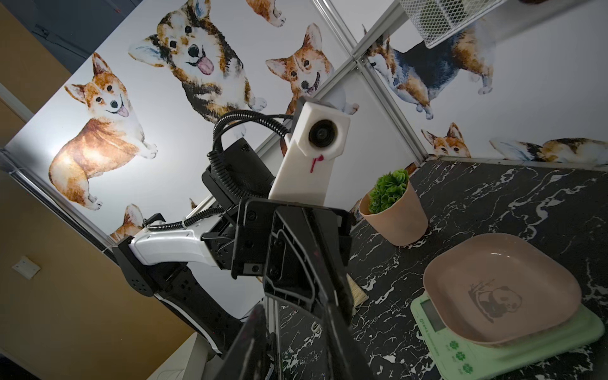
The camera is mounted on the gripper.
forward fingertip travel left to the electronic scale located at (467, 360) (millimetres) = 100
jaw alignment to the electronic scale (millimetres) = right: 230, then down: 227
side offset from the fingertips to the panda tray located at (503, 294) (millimetres) = right: 288
the panda tray camera distance (millimetres) = 294
